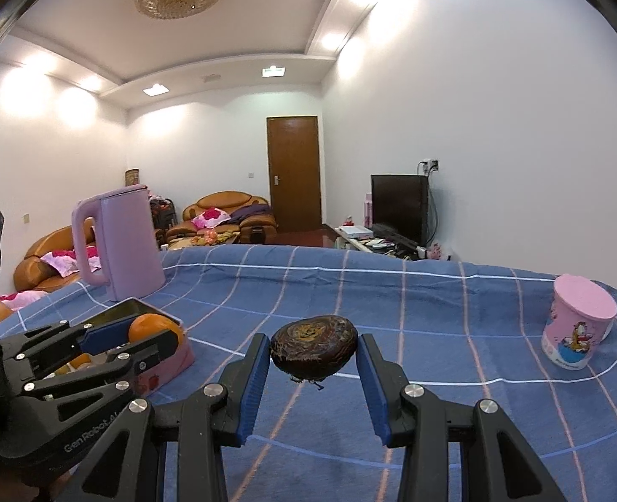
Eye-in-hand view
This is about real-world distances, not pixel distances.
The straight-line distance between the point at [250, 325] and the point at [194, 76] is 425.1 cm.
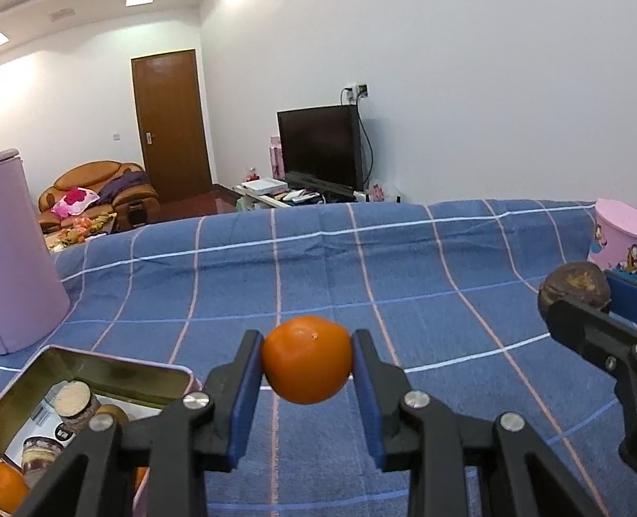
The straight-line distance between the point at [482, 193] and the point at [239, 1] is 278.4 cm.
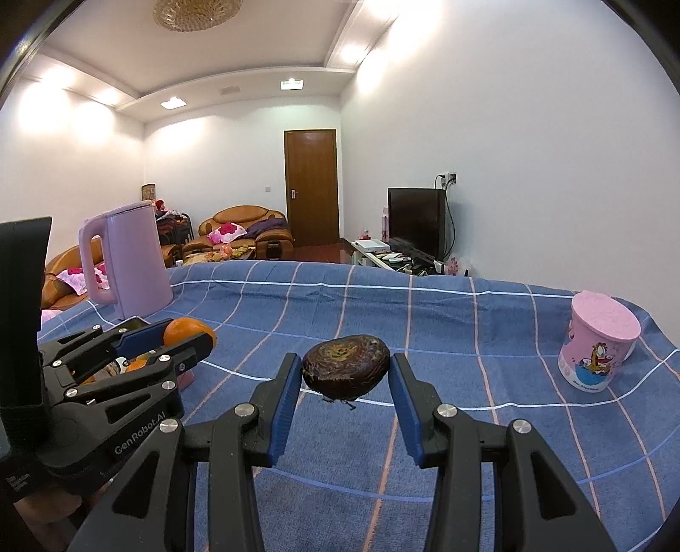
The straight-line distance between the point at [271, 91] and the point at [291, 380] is 463.6 cm.
